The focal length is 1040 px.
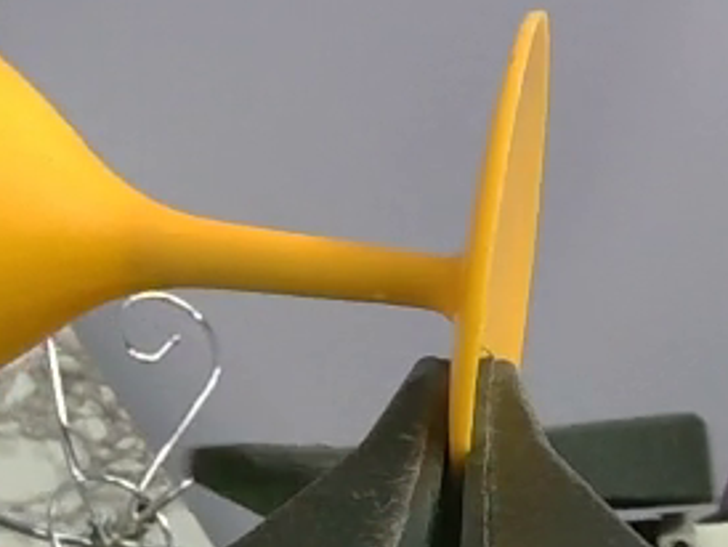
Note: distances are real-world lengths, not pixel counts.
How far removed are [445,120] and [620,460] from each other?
24.25 inches

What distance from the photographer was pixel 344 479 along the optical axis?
10.1cm

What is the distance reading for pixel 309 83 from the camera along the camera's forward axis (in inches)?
34.89

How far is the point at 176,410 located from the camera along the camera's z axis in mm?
989

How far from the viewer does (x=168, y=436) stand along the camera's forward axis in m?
0.989

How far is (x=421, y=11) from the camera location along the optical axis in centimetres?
83.1

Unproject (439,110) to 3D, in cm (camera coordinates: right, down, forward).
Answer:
(6.2, -13.2, 83.9)

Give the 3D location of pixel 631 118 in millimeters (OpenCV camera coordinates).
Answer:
(203, -118, 770)

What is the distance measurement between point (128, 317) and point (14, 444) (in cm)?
17.0

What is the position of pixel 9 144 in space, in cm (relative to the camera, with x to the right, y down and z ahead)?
(-4.8, -1.8, 15.0)

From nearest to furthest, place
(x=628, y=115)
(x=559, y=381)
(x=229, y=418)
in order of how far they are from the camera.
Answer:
(x=628, y=115)
(x=559, y=381)
(x=229, y=418)

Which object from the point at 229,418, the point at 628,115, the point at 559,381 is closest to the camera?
the point at 628,115

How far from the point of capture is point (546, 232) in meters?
0.815

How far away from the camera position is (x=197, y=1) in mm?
919

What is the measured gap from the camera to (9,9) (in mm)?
1005

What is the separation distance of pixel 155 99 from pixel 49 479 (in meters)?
0.335

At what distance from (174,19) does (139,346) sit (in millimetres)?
296

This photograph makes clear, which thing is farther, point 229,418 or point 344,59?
point 229,418

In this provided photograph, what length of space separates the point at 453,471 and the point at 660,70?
2.300 ft

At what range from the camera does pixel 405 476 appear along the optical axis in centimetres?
10.0

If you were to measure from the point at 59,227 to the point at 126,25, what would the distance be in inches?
33.38
